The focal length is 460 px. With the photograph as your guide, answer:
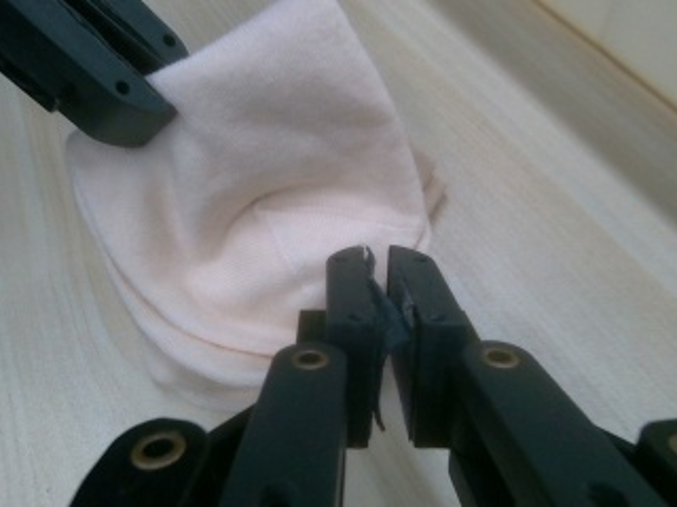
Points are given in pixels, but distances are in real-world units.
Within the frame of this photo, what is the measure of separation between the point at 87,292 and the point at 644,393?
16.3 centimetres

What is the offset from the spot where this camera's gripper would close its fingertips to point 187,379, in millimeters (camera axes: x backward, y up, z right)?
(-17, -29, -51)

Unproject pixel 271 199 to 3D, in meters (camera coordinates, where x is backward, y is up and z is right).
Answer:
(-0.109, 0.013, -0.016)

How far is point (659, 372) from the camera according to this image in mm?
114

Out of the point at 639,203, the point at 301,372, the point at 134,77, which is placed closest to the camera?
the point at 301,372

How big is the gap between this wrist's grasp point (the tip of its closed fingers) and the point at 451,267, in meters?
0.034

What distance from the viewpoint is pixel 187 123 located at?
4.07 inches

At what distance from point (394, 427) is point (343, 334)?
2.08 inches

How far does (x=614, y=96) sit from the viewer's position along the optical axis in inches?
5.95

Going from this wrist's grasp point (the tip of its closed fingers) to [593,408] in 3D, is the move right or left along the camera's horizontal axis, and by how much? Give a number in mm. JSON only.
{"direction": "right", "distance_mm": 55}

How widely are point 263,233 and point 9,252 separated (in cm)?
11.3

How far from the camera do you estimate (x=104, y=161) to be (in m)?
0.110

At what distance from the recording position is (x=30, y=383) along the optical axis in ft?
0.453

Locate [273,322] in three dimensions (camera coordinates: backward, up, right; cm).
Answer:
(-10.4, -1.6, -1.5)

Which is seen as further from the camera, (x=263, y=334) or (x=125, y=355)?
(x=125, y=355)

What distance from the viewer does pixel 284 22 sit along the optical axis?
3.74 inches

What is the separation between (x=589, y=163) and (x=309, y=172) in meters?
0.093

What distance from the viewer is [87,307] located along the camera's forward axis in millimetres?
147

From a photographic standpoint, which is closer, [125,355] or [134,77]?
[134,77]

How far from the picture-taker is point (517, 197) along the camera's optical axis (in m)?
0.141

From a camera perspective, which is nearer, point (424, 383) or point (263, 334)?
point (424, 383)

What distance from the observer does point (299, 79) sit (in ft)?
0.330

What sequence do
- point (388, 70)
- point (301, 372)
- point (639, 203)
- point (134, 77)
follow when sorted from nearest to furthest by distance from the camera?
point (301, 372) < point (134, 77) < point (639, 203) < point (388, 70)

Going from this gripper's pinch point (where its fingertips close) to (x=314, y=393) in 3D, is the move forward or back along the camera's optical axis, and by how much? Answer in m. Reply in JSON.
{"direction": "back", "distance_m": 0.055}

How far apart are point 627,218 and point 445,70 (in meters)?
0.080

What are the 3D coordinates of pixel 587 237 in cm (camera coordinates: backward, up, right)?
(-13.2, 0.5, 7.1)
